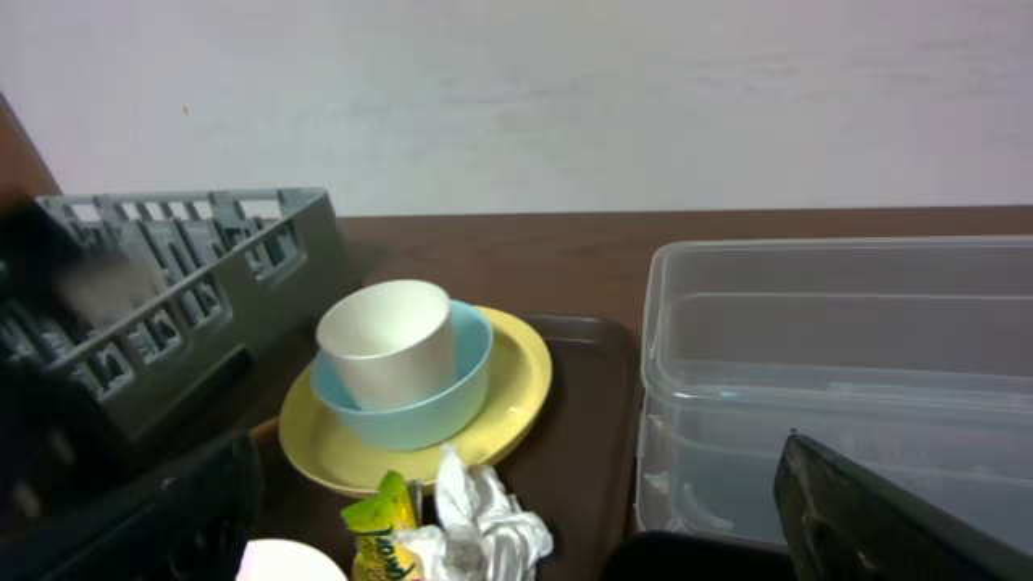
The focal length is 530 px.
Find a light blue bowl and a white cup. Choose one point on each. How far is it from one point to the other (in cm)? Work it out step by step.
Light blue bowl: pixel (414, 426), depth ≈ 30.5 cm
White cup: pixel (357, 336), depth ≈ 31.5 cm
Difference in the image plane ≈ 6.3 cm
Depth difference = 31.5 - 30.5 = 1.0 cm
Distance = √(difference in the image plane² + depth difference²) = √(6.3² + 1.0²) = 6.4 cm
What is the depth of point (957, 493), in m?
0.207
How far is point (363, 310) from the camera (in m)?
0.320
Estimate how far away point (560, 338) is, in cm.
40.8
